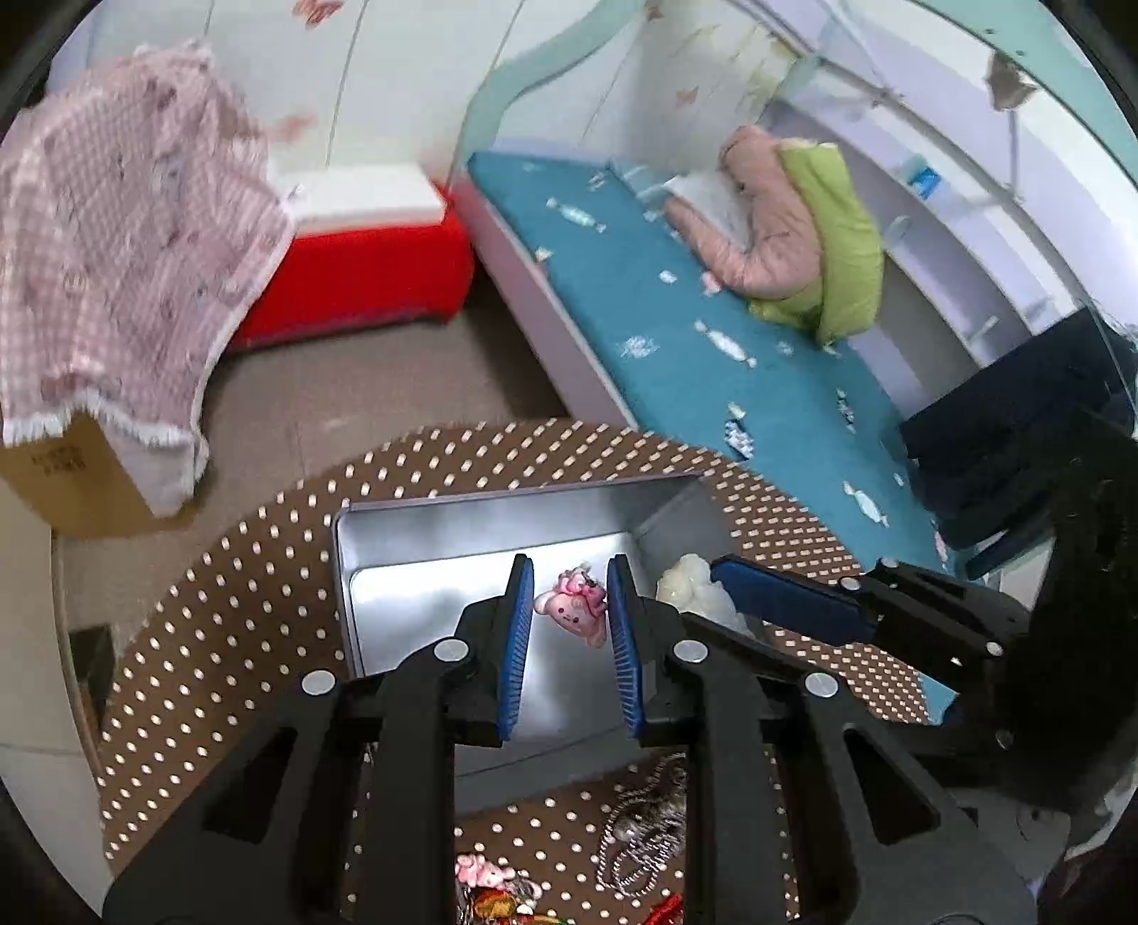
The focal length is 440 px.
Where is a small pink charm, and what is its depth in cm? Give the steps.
Pixel: (572, 604)
Edges: (564, 630), (596, 580)
Apparent size = sqrt((596 - 564)^2 + (630 - 580)^2) = 59 px
Real size ≈ 1.9 cm
Distance = focal length * real size / apparent size = 440 * 1.9 / 59 = 14.2 cm
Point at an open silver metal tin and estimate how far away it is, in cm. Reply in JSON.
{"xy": [427, 563], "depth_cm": 17.8}
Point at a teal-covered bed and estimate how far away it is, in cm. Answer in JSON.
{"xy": [710, 334], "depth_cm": 93.2}
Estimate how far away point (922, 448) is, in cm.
92.8
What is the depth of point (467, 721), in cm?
6.5
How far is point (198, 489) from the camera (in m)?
0.707
